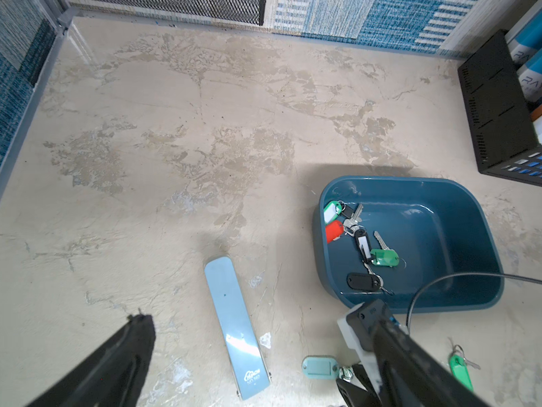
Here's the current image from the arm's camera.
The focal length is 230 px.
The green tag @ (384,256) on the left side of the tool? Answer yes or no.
no
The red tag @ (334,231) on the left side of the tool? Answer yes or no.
no
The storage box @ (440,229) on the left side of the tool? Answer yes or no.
no
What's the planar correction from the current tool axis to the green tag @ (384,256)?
7.2 in right, then 5.6 in down
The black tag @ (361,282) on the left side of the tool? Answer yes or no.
no
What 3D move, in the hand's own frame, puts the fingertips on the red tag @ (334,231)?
4.3 in right, then 4.4 in down, then 8.9 in forward
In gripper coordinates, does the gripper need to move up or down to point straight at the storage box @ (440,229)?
down
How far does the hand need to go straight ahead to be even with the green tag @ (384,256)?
~8.2 in
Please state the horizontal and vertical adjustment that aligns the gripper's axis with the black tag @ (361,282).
5.6 in right, then 6.5 in down
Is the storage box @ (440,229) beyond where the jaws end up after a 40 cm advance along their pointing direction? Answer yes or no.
no
